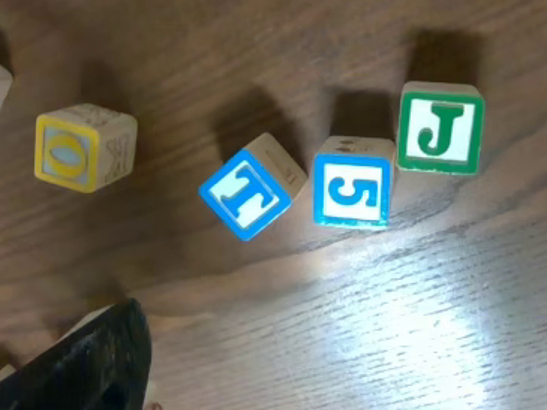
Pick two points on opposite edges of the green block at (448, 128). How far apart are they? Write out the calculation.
True size ≈ 3.0 cm
Opposite edges: (398, 124), (482, 131)
Apparent size = √((482 − 398)² + (131 − 124)²) = 84 px
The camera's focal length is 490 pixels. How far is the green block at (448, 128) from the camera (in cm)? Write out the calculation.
Depth = focal length × true size / apparent size = 490 × 3.0 / 84 = 17.5 cm
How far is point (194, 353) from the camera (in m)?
0.263
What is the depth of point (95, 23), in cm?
22.3
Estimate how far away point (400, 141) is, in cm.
18.3
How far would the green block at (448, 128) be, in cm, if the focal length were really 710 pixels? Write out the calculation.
Depth = focal length × true size / apparent size = 710 × 3.0 / 84 = 25.4 cm
